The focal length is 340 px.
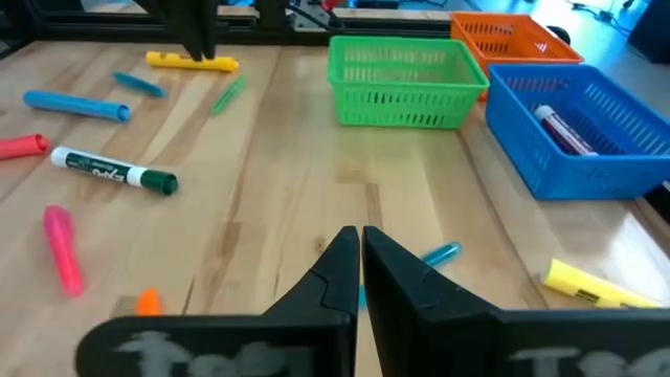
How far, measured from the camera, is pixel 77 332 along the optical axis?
0.20m

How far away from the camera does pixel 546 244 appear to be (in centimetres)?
25.2

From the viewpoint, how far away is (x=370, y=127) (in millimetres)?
359

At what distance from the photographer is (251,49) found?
1.638ft

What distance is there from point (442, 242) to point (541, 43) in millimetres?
336

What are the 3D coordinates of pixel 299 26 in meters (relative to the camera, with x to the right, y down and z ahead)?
(-0.049, -0.235, 0.505)

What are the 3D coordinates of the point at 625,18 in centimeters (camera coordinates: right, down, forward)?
(254.0, -144.8, 293.7)

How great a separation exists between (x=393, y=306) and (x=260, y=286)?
167 mm

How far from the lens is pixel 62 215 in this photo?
0.26m

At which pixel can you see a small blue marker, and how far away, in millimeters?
(440, 254), 235 millimeters

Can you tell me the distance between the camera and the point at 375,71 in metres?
0.41

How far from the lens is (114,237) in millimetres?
249

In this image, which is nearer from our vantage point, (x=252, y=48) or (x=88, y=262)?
(x=88, y=262)

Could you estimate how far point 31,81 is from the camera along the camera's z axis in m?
0.42

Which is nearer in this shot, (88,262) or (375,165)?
(88,262)

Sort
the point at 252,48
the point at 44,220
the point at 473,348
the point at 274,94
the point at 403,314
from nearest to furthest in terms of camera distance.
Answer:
1. the point at 473,348
2. the point at 403,314
3. the point at 44,220
4. the point at 274,94
5. the point at 252,48

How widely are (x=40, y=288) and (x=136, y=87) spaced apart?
27.2cm

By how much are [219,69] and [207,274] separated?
1.015 feet
